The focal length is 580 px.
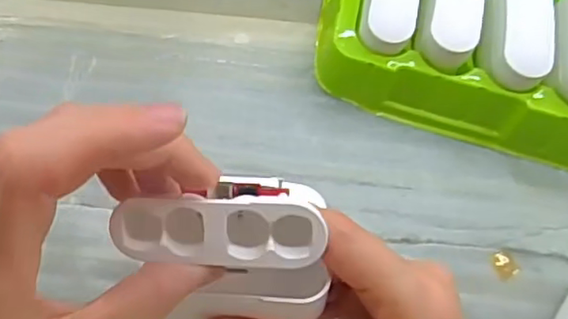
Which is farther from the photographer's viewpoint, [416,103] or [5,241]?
[416,103]

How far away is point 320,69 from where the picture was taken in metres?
0.30

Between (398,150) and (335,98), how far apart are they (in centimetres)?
4.0

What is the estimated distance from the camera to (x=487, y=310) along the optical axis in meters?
0.28

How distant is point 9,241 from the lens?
11.9 centimetres

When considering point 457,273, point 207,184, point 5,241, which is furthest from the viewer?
point 457,273

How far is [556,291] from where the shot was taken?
286 millimetres

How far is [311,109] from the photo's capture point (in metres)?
0.30

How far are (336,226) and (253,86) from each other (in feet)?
0.39

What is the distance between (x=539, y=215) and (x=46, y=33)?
26.0 cm

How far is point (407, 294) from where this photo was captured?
0.651ft

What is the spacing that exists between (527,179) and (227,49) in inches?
6.26

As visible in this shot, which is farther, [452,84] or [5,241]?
[452,84]

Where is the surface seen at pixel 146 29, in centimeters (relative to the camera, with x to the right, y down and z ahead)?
(-7.4, -7.0, 30.3)

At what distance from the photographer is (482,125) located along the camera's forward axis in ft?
0.99

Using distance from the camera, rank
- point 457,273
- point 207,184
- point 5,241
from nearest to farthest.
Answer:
point 5,241
point 207,184
point 457,273

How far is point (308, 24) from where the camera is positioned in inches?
12.52

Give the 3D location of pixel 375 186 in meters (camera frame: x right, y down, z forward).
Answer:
(0.042, 0.012, 0.292)

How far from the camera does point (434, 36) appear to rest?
277 millimetres

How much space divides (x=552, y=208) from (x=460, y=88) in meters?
0.07

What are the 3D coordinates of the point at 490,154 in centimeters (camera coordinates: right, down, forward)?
(9.9, -0.4, 30.7)
